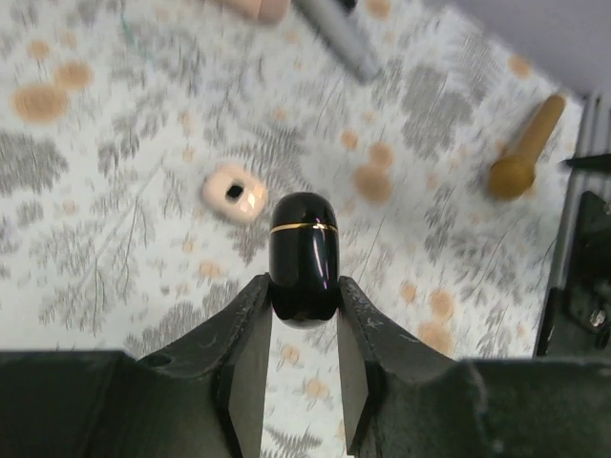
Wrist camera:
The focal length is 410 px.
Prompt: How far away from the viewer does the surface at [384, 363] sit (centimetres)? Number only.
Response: 7.3

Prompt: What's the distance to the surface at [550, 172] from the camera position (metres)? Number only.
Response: 0.544

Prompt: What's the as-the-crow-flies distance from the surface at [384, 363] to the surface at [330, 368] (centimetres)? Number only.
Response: 28.9

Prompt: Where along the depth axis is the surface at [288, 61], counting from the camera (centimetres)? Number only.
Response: 46.3

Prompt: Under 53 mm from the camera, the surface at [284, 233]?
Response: nope

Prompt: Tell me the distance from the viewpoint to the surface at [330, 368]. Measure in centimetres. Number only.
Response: 34.5

